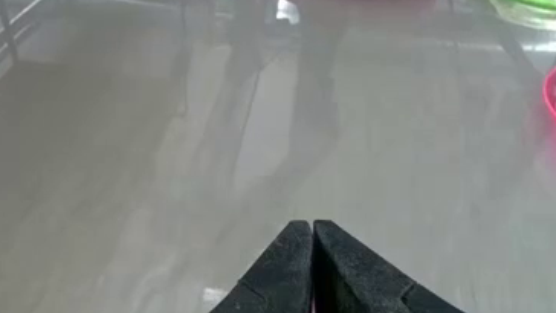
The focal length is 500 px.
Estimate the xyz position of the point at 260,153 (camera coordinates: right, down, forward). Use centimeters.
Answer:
(-1.1, -0.2, 29.4)

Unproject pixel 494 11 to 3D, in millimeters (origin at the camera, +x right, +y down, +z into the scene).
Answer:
(211, -142, 488)

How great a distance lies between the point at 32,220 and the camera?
0.783ft

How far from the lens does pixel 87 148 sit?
28.2cm

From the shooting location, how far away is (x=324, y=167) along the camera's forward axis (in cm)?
29.0

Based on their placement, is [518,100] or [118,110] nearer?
[118,110]

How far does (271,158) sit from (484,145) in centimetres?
14.1

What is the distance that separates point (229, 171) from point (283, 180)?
0.100 ft

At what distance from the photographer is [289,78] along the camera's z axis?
1.181 ft

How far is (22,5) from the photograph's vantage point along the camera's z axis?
406 mm

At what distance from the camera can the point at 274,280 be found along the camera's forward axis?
0.244ft

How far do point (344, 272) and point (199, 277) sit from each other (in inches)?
6.19

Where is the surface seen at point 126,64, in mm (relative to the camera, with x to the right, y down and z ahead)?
(-109, -66, 353)

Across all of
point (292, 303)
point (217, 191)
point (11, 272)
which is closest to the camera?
point (292, 303)

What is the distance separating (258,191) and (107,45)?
18.7cm

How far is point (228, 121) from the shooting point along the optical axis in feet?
1.03

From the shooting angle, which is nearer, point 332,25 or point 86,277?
point 86,277

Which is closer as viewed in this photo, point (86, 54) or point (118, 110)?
point (118, 110)

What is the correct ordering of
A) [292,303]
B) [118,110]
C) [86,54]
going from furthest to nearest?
[86,54] → [118,110] → [292,303]

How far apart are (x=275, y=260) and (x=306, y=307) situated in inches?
0.61

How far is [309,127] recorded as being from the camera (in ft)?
1.04

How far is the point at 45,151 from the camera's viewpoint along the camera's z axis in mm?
277

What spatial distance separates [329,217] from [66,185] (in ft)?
0.46
